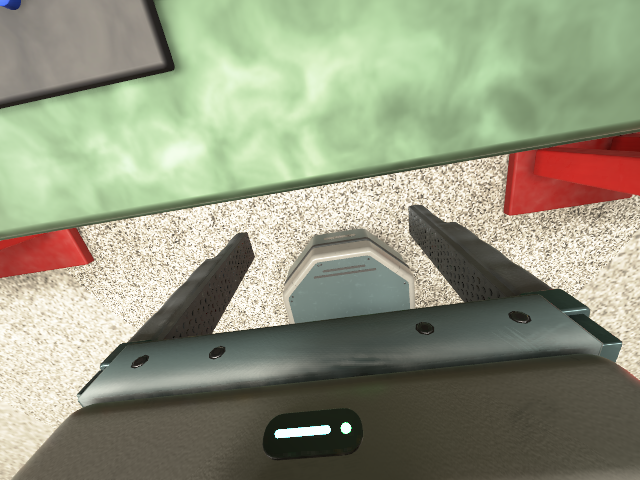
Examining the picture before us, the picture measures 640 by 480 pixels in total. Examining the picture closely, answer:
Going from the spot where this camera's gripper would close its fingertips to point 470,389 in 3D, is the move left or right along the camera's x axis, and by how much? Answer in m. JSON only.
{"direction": "right", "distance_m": 0.024}

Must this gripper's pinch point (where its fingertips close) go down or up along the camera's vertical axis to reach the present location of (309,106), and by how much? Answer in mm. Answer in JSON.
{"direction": "up", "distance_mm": 127}

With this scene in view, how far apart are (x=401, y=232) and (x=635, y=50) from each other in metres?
1.000

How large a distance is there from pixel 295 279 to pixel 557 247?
1262 millimetres

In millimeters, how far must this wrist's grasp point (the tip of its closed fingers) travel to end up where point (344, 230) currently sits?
1018

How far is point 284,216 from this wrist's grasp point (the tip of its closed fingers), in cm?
101.2

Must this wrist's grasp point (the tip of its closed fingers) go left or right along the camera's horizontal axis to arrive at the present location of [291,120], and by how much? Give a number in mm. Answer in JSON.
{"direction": "left", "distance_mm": 35}

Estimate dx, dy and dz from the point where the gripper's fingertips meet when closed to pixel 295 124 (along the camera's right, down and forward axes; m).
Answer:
(-0.031, -0.112, 0.053)

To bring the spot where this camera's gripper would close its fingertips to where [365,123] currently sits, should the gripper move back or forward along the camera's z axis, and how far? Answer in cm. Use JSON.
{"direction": "forward", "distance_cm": 5.1}

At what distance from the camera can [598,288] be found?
4.299 feet

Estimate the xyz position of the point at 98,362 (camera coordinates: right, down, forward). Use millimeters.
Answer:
(-1379, 763, 1592)

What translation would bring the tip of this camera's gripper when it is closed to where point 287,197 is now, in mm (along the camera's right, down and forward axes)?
(-154, -188, 956)

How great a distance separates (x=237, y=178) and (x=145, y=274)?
4.464 feet

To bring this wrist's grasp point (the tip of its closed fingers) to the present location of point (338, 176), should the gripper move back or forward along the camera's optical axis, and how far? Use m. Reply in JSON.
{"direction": "forward", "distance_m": 0.074}

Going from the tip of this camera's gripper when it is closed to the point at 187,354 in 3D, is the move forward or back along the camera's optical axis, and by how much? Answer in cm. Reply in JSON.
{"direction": "back", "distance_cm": 13.3}

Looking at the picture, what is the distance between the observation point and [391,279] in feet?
3.341

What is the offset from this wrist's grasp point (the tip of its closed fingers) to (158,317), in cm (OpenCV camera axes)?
(-7.9, 4.1, -9.3)

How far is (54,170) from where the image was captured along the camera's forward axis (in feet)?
0.934

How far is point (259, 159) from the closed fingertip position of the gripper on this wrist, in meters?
0.127

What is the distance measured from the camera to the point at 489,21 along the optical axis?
0.226m
